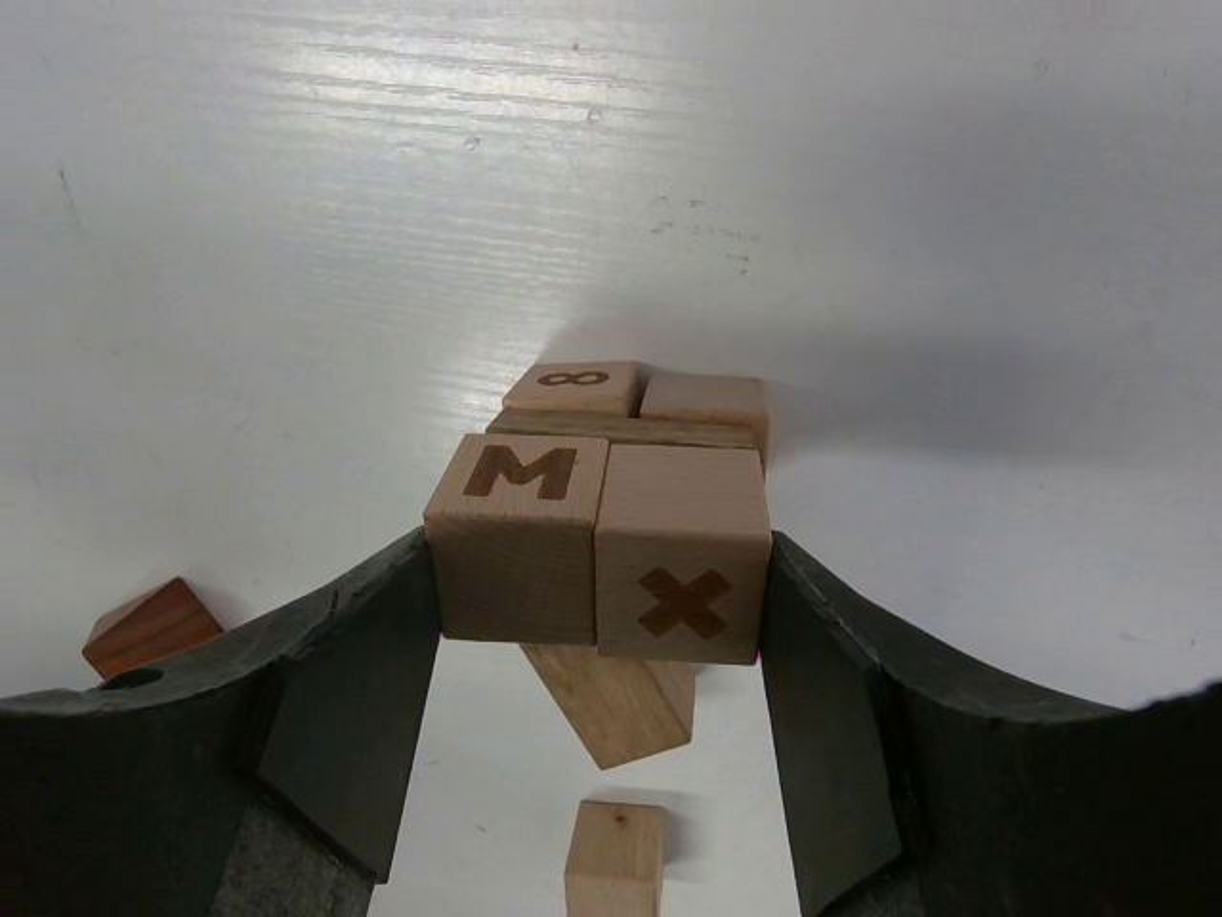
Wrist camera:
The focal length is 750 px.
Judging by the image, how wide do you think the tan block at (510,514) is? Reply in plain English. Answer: Around 0.029 m across.
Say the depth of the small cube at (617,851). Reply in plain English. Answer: Approximately 0.242 m.
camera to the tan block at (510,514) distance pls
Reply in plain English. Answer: Its depth is about 0.131 m.
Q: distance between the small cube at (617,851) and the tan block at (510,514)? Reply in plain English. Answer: Estimated: 0.163 m.
